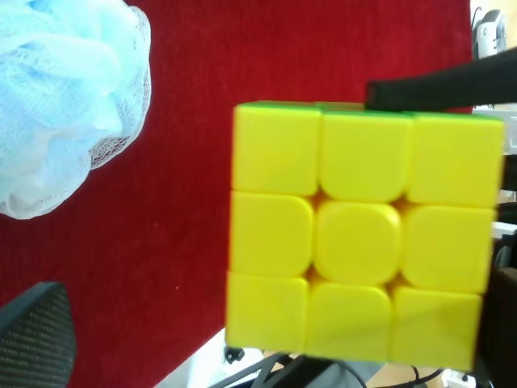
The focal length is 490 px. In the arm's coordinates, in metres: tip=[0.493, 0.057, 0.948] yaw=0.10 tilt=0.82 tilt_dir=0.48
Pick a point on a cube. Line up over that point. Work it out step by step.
Cube: pixel (456, 165)
Where the gripper would land: (276, 309)
Error right in the image ≈ 0.024 m
Error up in the image ≈ 0.034 m
Image right, in the arm's axes = (cos(yaw), sin(yaw)) = (cos(0.10), sin(0.10)) = (0.995, 0.100)
Image up, in the arm's axes = (-sin(yaw), cos(yaw)) = (-0.100, 0.995)
Move = error right × image right + error up × image up = 0.024 × (0.995, 0.100) + 0.034 × (-0.100, 0.995) = (0.020, 0.036) m
New position = tip + move = (0.493, 0.057) + (0.020, 0.036) = (0.513, 0.093) m
Length of the move = √(0.020² + 0.036²) = 0.041 m
Lined up before the move (within 0.02 m)? 0.041 ≥ 0.02, so no
